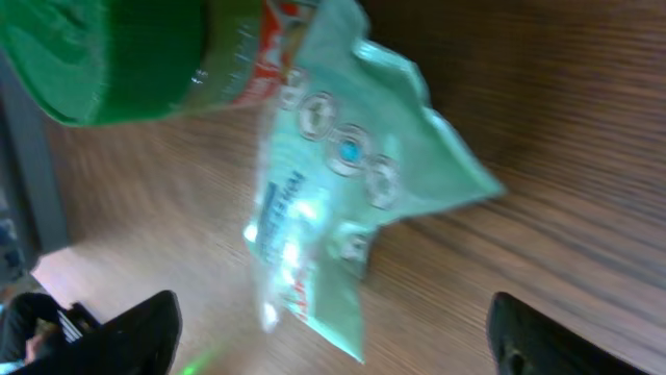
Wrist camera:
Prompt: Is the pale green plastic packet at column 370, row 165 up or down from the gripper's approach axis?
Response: For pointing at the pale green plastic packet at column 370, row 165, the required vertical shift in the end effector's frame is up.

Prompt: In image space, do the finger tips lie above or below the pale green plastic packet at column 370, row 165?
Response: The finger tips appear below the pale green plastic packet at column 370, row 165 in the photo.

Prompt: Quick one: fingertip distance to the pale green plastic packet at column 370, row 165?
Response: The gap from the gripper tips to the pale green plastic packet at column 370, row 165 is around 0.042 m.

